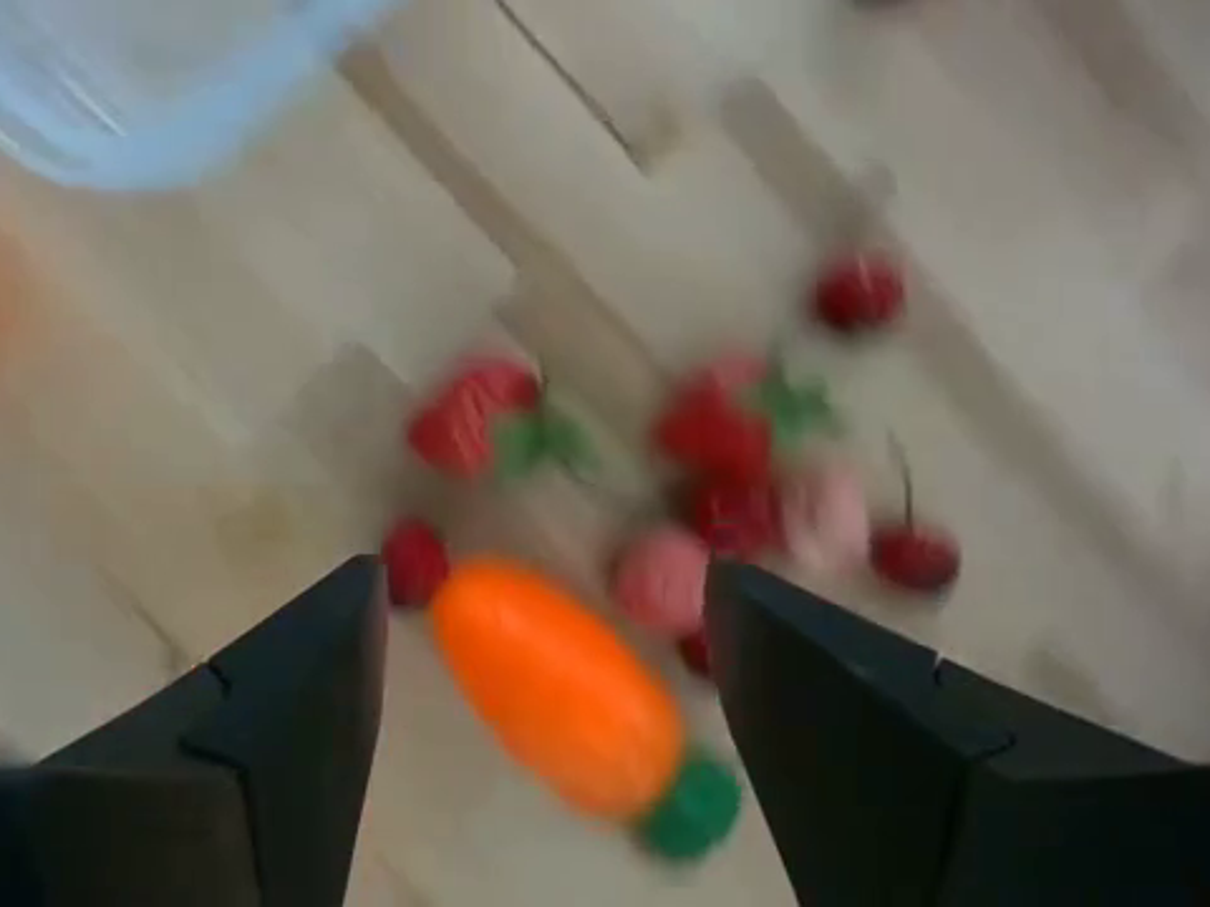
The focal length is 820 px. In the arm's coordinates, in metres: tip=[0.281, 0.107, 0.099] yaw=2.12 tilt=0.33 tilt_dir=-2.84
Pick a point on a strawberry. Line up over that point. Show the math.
Strawberry: at (470, 432)
Spot straight below the gripper: (496, 506)
Gap right in the image ≈ -0.009 m
Gap up in the image ≈ 0.020 m
Image right, in the arm's axes = (cos(yaw), sin(yaw)) = (cos(2.12), sin(2.12)) = (-0.522, 0.853)
Image up, in the arm's axes = (-sin(yaw), cos(yaw)) = (-0.853, -0.522)
Move = gap right * image right + gap up * image up = -0.009 * (-0.522, 0.853) + 0.020 * (-0.853, -0.522) = (-0.012, -0.018) m
Target = tip + move = (0.281, 0.107) + (-0.012, -0.018) = (0.269, 0.089) m
Distance to move = sqrt((-0.012)^2 + (-0.018)^2) = 0.022 m
Lined up already (within 0.02 m)? 0.022 >= 0.02, so no
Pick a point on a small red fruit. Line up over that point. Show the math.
Small red fruit: at (412, 545)
Spot straight below the gripper: (496, 506)
Gap right in the image ≈ -0.022 m
Gap up in the image ≈ -0.008 m
Image right, in the arm's axes = (cos(yaw), sin(yaw)) = (cos(2.12), sin(2.12)) = (-0.522, 0.853)
Image up, in the arm's axes = (-sin(yaw), cos(yaw)) = (-0.853, -0.522)
Move = gap right * image right + gap up * image up = -0.022 * (-0.522, 0.853) + (-0.008) * (-0.853, -0.522) = (0.018, -0.015) m
Target = tip + move = (0.281, 0.107) + (0.018, -0.015) = (0.299, 0.092) m
Distance to move = sqrt(0.018^2 + (-0.015)^2) = 0.023 m
Lined up already (within 0.02 m)? 0.023 >= 0.02, so no
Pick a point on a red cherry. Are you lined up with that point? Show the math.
Red cherry: at (860, 293)
Spot straight below the gripper: (496, 506)
Gap right in the image ≈ 0.093 m
Gap up in the image ≈ 0.056 m
Image right, in the arm's axes = (cos(yaw), sin(yaw)) = (cos(2.12), sin(2.12)) = (-0.522, 0.853)
Image up, in the arm's axes = (-sin(yaw), cos(yaw)) = (-0.853, -0.522)
Move = gap right * image right + gap up * image up = 0.093 * (-0.522, 0.853) + 0.056 * (-0.853, -0.522) = (-0.096, 0.050) m
Target = tip + move = (0.281, 0.107) + (-0.096, 0.050) = (0.185, 0.157) m
Distance to move = sqrt((-0.096)^2 + 0.050^2) = 0.108 m
Lined up (within 0.02 m)? 0.108 >= 0.02, so no
